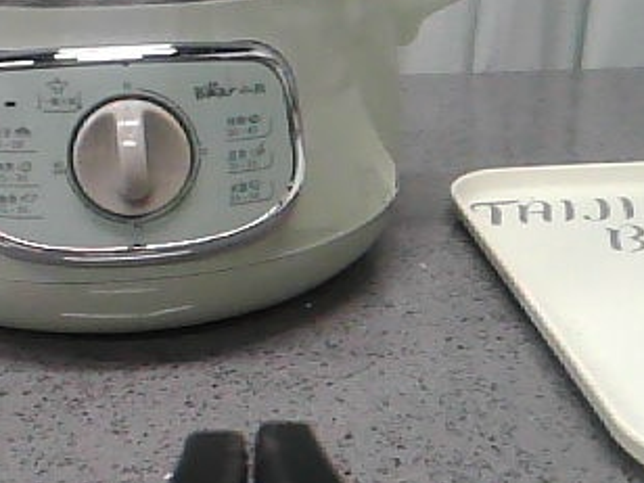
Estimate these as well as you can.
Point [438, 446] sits 338mm from the camera.
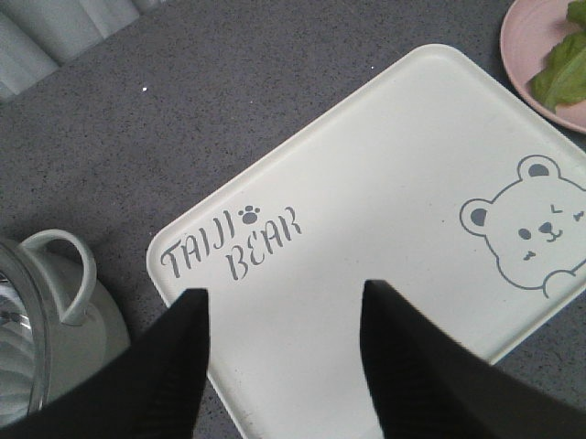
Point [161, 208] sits 467mm from the camera.
